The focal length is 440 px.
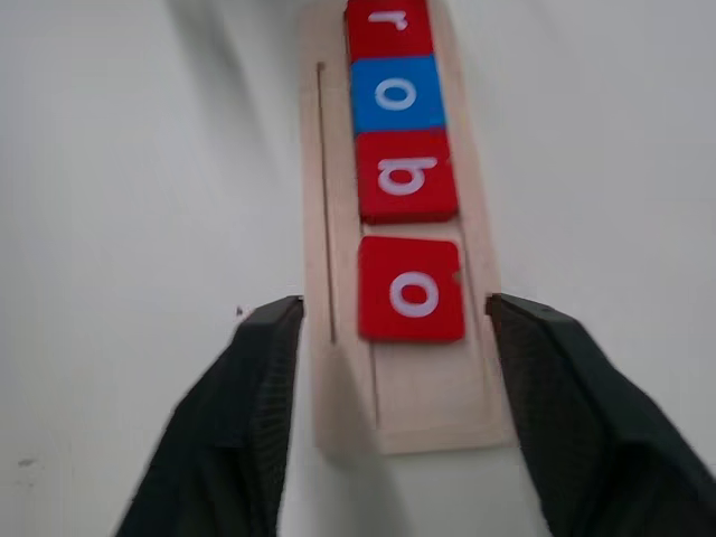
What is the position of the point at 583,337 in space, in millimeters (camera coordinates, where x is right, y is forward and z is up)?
(39, 74, -12)

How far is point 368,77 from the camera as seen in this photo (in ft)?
0.53

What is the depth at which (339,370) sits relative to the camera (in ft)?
0.44

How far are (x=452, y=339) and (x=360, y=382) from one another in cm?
3.0

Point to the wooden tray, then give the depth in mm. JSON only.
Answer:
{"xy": [397, 369], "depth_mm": 134}

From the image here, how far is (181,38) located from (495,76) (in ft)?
0.42

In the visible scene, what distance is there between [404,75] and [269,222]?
2.87 inches

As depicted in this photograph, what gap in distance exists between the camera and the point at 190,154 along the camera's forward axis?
166mm

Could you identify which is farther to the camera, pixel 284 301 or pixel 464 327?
pixel 464 327

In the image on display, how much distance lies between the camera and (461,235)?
0.15m

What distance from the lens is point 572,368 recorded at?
69 millimetres

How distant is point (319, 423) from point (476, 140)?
11.1cm

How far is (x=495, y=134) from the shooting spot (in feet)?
0.52

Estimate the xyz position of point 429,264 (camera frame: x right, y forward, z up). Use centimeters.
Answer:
(2.4, 13.7, 0.1)

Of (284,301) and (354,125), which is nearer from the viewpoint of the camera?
(284,301)

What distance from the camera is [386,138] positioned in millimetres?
153

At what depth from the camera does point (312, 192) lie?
161 mm
